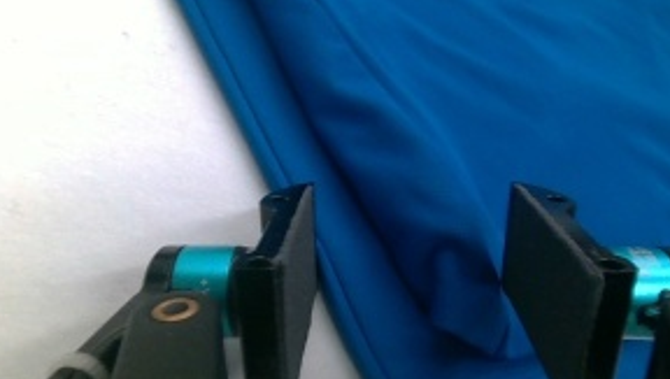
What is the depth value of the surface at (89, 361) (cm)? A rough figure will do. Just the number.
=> 6
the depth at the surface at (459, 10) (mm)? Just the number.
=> 180
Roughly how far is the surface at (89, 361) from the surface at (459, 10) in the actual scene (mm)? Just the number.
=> 163
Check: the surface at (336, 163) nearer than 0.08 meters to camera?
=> Nope.
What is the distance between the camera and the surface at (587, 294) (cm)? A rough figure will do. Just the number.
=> 7
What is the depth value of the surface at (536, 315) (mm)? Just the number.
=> 89
